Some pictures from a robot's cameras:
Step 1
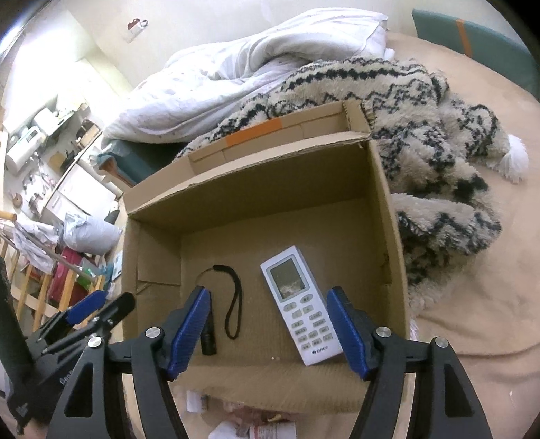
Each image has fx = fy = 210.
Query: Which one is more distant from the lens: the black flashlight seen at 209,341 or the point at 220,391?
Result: I'd go with the black flashlight seen at 209,341.
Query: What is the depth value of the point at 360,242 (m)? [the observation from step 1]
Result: That's 0.209 m.
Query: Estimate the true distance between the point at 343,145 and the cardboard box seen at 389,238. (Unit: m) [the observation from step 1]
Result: It comes to 0.071 m.
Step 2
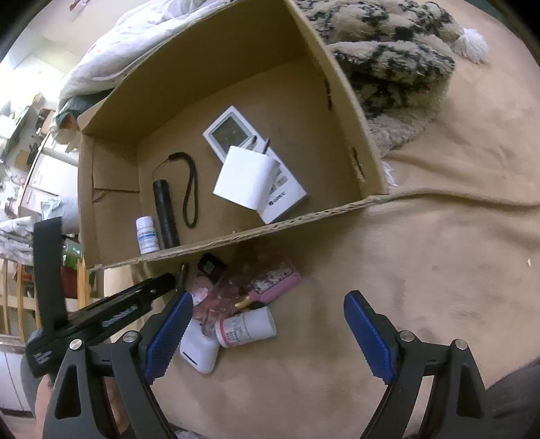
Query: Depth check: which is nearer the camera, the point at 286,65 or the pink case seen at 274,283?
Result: That's the pink case seen at 274,283.
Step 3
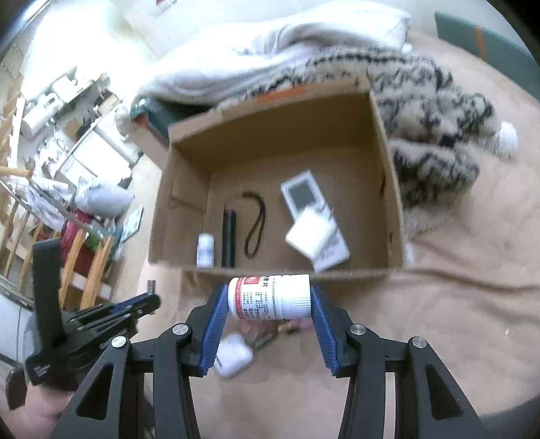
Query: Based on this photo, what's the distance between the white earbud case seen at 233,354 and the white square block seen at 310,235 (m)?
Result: roughly 0.159 m
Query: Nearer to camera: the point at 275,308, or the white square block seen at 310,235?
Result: That would be the point at 275,308.
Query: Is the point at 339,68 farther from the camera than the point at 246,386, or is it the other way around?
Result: That's the point at 339,68.
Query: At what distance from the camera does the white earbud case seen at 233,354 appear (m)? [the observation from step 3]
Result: 0.202 m, roughly.
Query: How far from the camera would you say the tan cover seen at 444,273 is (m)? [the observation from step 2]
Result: Roughly 0.122 m.
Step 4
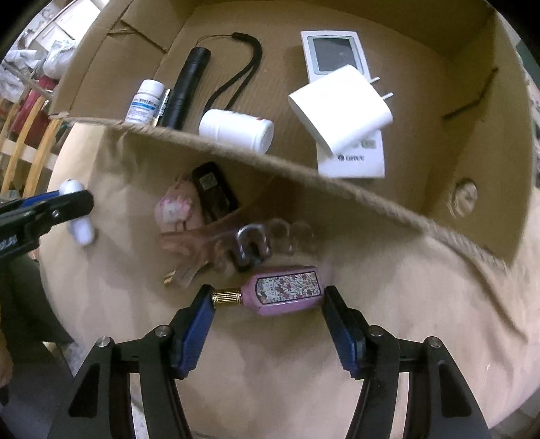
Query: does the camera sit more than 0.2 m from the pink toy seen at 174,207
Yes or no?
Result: no
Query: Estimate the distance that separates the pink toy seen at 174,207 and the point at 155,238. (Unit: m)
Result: Straight line: 0.035 m.
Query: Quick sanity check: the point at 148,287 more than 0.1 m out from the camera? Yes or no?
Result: yes
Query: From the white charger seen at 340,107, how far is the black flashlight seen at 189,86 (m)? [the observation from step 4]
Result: They're about 0.127 m apart.
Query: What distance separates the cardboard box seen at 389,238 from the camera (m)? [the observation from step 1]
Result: Looks like 0.123 m.
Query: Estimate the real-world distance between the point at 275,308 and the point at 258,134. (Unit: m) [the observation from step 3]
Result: 0.235 m or so.
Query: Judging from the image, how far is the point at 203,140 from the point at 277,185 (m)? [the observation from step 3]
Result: The distance is about 0.128 m.
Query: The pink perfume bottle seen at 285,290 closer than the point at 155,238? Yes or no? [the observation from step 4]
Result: yes
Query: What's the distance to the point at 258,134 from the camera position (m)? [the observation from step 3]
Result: About 0.272 m from the camera.
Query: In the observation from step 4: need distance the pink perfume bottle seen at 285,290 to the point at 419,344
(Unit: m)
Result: Best guess: 0.073 m.
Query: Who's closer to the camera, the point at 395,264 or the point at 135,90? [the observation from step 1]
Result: The nearer one is the point at 395,264.
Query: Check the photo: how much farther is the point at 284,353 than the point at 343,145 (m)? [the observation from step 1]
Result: It's 0.061 m deeper.
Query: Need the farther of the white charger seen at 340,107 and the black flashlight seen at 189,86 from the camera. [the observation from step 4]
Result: the black flashlight
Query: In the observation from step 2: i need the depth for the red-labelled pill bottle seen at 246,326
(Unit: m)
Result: The red-labelled pill bottle seen at 246,326 sits about 0.153 m away.
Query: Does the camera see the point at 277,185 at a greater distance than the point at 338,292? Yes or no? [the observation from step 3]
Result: yes
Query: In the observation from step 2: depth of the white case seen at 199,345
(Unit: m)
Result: That's 0.164 m.
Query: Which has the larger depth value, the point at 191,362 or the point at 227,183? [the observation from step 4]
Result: The point at 227,183 is deeper.
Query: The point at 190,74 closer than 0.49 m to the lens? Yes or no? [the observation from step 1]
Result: no
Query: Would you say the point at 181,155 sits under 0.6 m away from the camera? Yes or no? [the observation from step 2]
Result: yes
